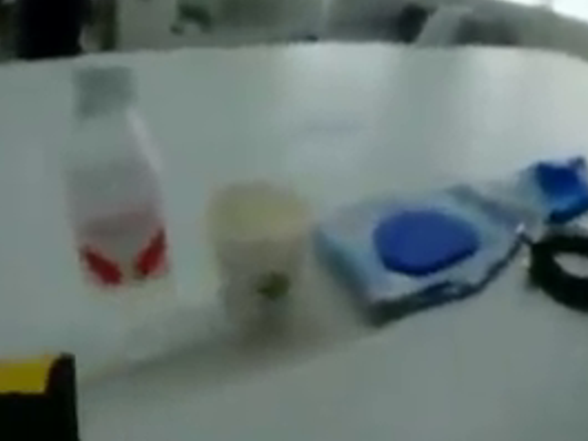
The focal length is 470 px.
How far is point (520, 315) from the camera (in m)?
0.333
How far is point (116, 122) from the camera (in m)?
0.206
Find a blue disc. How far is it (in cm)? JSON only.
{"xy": [416, 240], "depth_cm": 39.9}
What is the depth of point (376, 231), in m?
0.407
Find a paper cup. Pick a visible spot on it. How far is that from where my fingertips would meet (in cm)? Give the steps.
Where the fingertips would meet: pixel (333, 342), depth ≈ 12.4 cm
Paper cup: pixel (262, 222), depth ≈ 27.9 cm
Forward = object depth − fingertip depth = 27.9 − 12.4 = 15.5 cm
Right of the fingertips ≈ -4.5 cm
Down from the fingertips ≈ -1.3 cm
Total distance = √(forward² + right² + down²) = √(15.5² + (-4.5)² + (-1.3)²) = 16.2 cm
